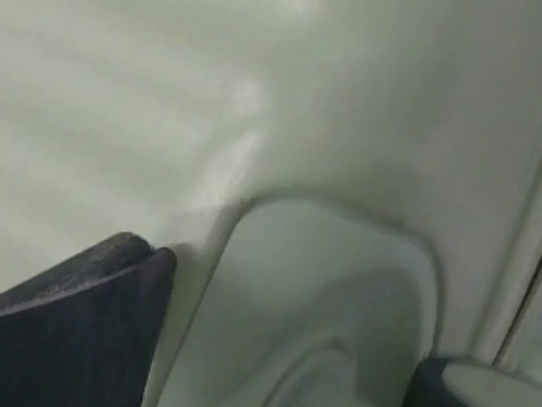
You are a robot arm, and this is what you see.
the surface at 221,269 depth - 6.1in.
distance camera to the surface at 522,135 - 8.0in.
the surface at 337,394 depth - 6.5in.
the surface at 137,322 or the surface at 65,295 nearer camera - The surface at 65,295.
est. distance the surface at 130,137 to the surface at 522,135 - 3.8in.
depth of the surface at 234,56 - 6.4in.
the surface at 234,56 distance from the surface at 137,322 - 2.1in.
